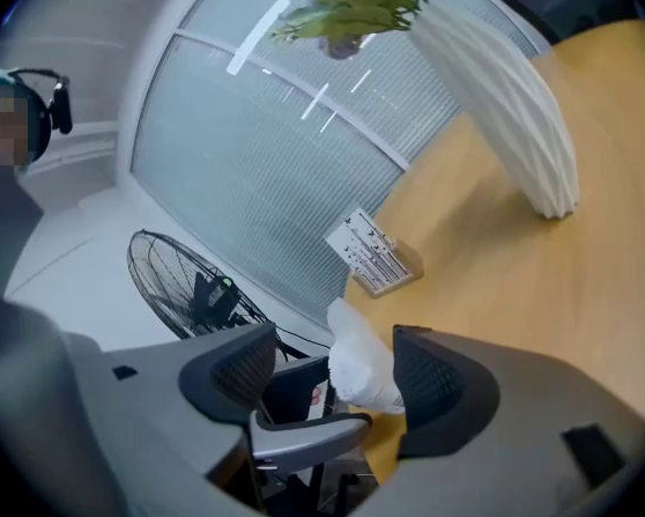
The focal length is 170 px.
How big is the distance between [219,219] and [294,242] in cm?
49.9

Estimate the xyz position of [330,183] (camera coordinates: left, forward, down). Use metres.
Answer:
(-0.033, 0.746, -0.342)

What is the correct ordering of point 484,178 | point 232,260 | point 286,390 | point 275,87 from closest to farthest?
point 286,390
point 484,178
point 275,87
point 232,260

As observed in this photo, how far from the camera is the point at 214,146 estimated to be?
727mm

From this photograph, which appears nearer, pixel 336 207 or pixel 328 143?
pixel 328 143

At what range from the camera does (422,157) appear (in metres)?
0.54

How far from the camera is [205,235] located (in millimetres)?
1048

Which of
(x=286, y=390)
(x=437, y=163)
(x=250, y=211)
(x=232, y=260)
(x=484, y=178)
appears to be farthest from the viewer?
(x=232, y=260)

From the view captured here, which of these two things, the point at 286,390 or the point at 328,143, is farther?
the point at 328,143

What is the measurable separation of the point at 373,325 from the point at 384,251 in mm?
116

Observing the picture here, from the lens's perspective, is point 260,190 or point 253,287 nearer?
point 260,190

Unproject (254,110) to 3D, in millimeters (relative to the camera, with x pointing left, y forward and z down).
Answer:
(322, 612, -677)

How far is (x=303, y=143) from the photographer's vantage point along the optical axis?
671 millimetres

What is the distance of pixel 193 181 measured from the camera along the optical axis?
2.794 feet

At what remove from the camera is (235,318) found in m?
0.69

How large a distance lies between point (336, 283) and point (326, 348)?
603mm

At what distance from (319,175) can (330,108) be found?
0.30 m

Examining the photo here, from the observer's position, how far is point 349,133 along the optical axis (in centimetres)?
61.5

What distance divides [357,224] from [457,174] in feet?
0.87

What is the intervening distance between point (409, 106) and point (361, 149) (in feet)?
0.92

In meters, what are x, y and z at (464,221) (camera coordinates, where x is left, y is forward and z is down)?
(-0.208, 0.208, -0.050)

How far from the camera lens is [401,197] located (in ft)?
1.63

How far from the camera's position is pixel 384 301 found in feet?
0.91
